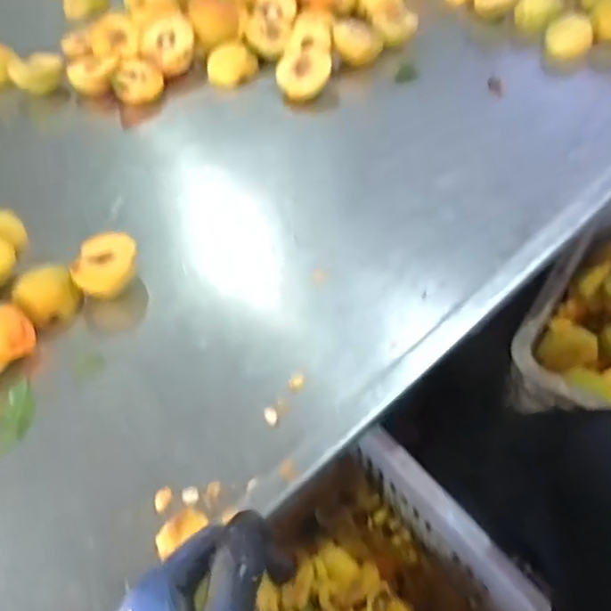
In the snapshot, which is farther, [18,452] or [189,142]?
[189,142]

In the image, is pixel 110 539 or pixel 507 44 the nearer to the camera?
pixel 110 539

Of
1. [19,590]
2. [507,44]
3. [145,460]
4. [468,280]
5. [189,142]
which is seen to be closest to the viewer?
[19,590]

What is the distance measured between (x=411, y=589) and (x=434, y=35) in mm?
664

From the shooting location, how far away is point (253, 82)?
78.2 centimetres

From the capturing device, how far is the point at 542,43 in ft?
2.59

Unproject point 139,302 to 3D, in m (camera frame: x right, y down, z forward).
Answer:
(-0.155, -0.003, 0.584)

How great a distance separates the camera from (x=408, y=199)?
677 mm

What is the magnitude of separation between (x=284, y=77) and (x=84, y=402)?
0.45 meters

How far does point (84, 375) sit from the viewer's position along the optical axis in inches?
21.37

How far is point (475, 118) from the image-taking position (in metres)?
0.72

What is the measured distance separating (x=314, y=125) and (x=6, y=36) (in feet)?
2.23

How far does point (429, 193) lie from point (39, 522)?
1.588 ft

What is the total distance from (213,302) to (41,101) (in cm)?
42.3

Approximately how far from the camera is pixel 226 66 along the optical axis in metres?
0.78

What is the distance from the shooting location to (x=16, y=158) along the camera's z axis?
2.372 ft

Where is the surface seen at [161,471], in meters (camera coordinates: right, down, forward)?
(-0.111, 0.128, 0.484)

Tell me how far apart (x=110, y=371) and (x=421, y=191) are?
1.220 feet

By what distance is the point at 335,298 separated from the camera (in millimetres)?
590

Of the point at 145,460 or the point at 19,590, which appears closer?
the point at 19,590

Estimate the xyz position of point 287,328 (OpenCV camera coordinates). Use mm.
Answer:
(-16, 20, 564)

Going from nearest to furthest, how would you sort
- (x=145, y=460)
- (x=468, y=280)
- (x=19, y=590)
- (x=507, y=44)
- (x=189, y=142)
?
1. (x=19, y=590)
2. (x=145, y=460)
3. (x=468, y=280)
4. (x=189, y=142)
5. (x=507, y=44)

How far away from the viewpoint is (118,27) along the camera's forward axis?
808mm
